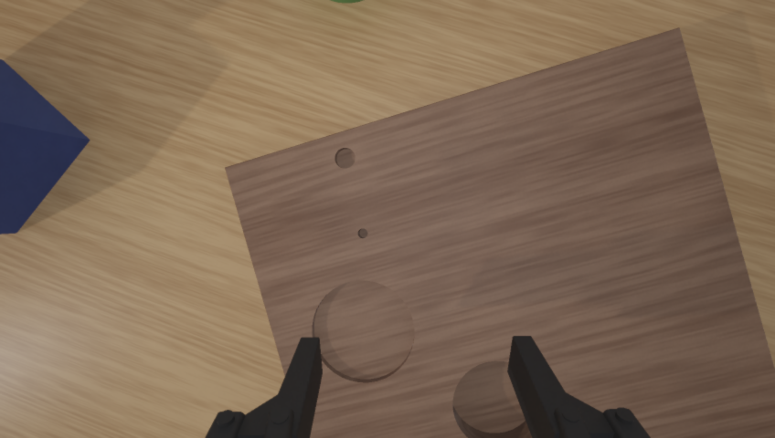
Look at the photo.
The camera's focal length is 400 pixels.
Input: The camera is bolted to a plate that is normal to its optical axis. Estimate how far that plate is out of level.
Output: 5°
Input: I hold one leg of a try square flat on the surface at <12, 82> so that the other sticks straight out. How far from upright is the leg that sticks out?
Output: 90°
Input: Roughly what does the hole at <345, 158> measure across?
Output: 9 mm
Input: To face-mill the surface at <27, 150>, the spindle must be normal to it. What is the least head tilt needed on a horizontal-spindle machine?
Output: 0°
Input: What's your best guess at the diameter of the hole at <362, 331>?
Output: 48 mm
